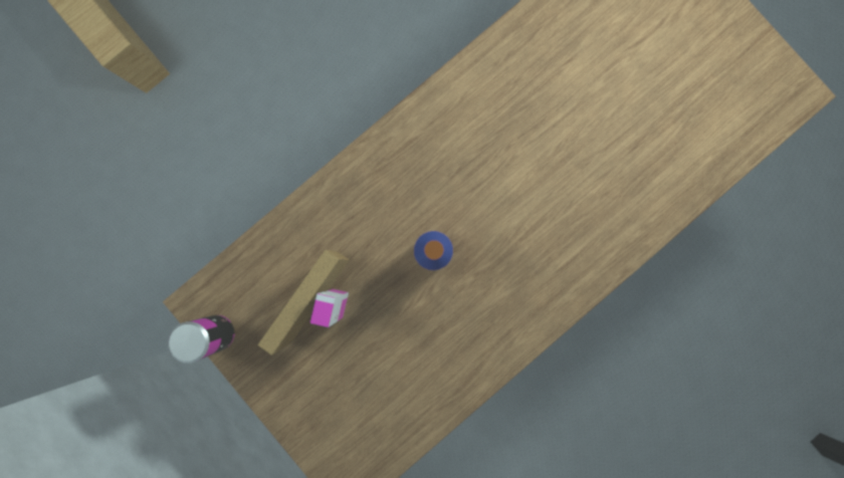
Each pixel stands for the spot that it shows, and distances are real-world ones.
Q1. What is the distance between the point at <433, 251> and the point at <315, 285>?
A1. 20.0 cm

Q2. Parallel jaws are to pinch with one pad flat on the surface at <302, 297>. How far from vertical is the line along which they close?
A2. 0 degrees

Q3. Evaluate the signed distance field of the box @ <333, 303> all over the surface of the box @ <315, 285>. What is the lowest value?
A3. 0.7 cm

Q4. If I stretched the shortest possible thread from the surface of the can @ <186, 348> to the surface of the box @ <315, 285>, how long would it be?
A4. 7.9 cm

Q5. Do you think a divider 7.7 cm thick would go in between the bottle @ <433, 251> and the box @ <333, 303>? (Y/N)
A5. Y

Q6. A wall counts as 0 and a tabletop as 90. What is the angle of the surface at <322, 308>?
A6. 90 degrees

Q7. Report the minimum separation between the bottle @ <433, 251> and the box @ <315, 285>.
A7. 12.0 cm

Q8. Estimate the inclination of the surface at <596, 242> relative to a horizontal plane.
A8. 0 degrees

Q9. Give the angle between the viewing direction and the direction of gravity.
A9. 3 degrees

